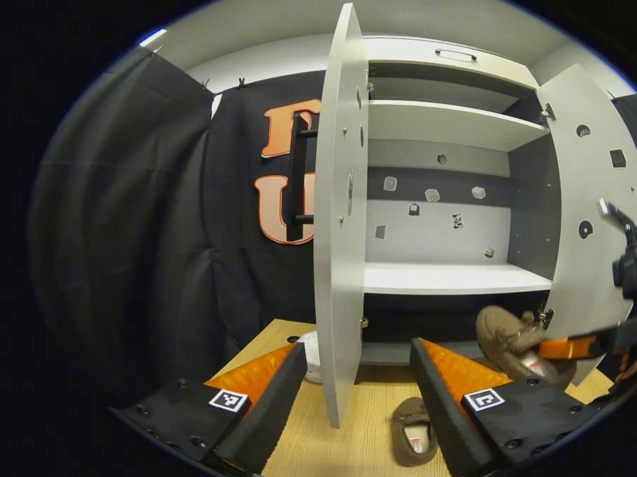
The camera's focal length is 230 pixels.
<question>Estimate the distance from the camera to pixel (x=276, y=207). I need it in centimeters. Round it.</question>
<answer>103 centimetres</answer>
<question>How much distance separates the camera from the white shelf at (x=456, y=277)? I need it in centimeters. Round it.</question>
<answer>41 centimetres</answer>
<question>depth from camera for pixel (x=429, y=362)
I need it in centimeters. Round it.</question>
<answer>10 centimetres</answer>
